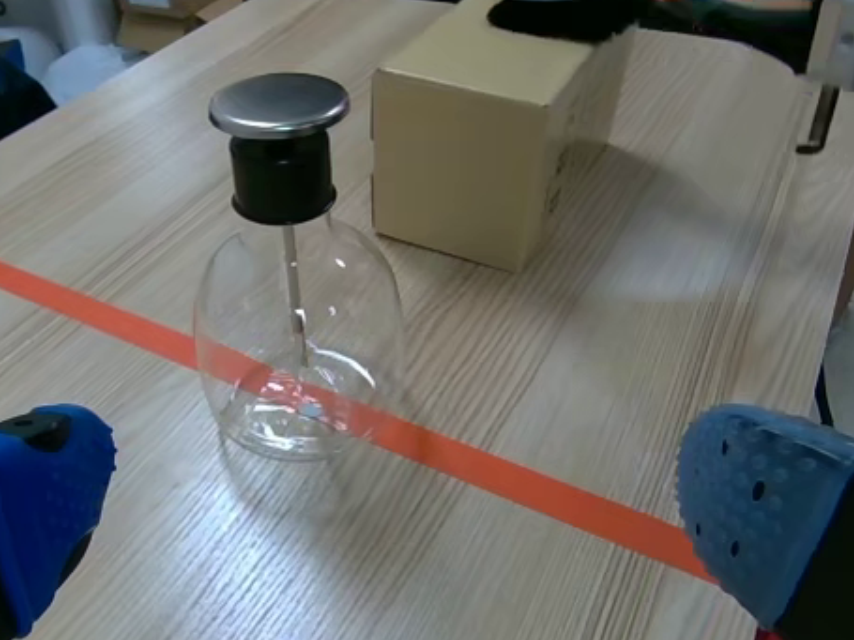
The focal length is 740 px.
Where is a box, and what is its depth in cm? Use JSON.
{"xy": [492, 119], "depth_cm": 37.4}
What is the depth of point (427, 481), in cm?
33.0
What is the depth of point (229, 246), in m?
0.299
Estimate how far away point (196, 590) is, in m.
0.300
